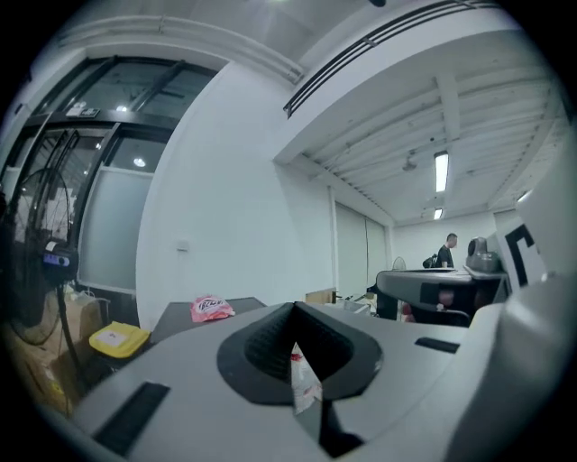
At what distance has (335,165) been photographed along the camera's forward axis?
2008mm

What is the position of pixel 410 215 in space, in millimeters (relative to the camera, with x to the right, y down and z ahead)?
(4292, -602, 3924)

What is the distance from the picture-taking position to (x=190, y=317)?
51.7 cm

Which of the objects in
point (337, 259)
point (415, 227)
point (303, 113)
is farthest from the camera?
point (415, 227)

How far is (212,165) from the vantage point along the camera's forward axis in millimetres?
1135

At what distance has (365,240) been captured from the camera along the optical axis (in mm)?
3262

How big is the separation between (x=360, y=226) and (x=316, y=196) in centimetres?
181.4

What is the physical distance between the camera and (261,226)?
1.381 meters

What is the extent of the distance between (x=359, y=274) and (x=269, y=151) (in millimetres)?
3025

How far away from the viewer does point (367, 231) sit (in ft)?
11.207

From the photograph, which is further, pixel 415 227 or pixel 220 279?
pixel 415 227

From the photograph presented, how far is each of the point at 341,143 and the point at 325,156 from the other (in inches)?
12.74

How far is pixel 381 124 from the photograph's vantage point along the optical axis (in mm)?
1152

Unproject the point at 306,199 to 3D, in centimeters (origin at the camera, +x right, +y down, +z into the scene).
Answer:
(22.8, -44.7, 185.1)

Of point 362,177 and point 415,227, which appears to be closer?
point 362,177

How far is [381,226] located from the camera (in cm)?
432.7

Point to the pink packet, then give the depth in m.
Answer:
(209, 308), 0.577 m

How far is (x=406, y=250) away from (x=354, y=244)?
10.469ft
